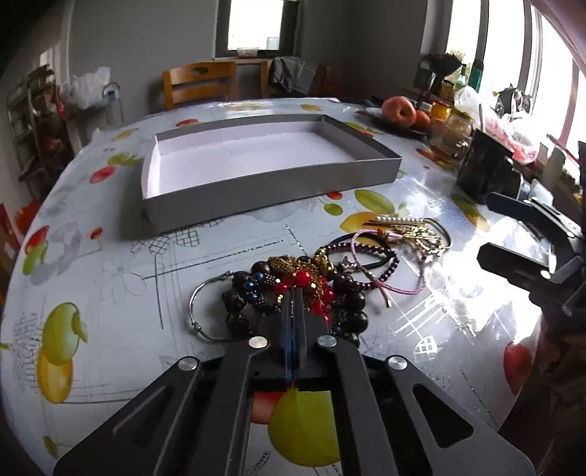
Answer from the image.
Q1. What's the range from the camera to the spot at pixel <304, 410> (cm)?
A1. 9.6 cm

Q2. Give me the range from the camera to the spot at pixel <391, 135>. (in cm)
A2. 46.2 cm

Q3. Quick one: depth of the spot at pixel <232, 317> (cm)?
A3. 12.1 cm

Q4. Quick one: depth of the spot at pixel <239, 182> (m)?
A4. 0.174 m

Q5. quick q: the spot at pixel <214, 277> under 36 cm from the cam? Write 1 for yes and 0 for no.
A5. 1

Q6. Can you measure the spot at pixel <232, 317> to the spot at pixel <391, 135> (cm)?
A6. 52.8 cm

